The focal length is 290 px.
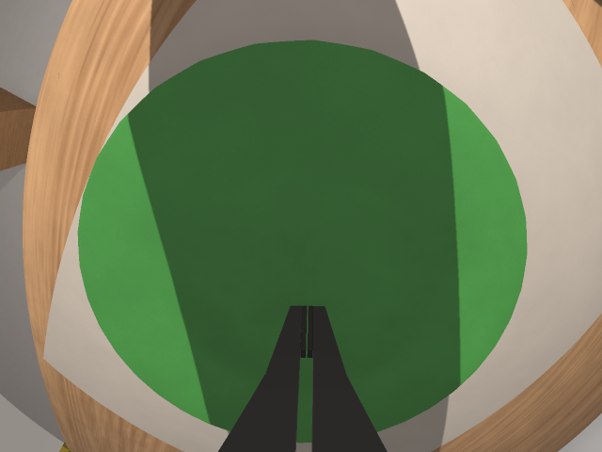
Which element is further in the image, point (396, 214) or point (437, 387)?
point (437, 387)

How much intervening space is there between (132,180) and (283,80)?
0.283 ft

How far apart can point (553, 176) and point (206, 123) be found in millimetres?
201

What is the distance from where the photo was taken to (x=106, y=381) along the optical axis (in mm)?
212

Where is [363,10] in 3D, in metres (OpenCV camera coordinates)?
(0.030, -0.101, 0.111)

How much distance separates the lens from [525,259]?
131 mm

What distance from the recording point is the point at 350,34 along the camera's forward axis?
115 millimetres

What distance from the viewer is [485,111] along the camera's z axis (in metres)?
0.125

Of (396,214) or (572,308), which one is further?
(572,308)

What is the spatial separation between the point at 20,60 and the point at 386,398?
1.766m

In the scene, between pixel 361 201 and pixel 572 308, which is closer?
pixel 361 201

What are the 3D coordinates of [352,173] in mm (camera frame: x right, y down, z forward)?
(24, -25, 135)

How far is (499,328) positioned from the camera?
5.89 inches

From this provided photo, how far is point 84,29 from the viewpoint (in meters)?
0.111

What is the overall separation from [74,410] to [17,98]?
1.434 metres

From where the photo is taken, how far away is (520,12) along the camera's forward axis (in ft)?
0.331

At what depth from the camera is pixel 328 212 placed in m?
0.143
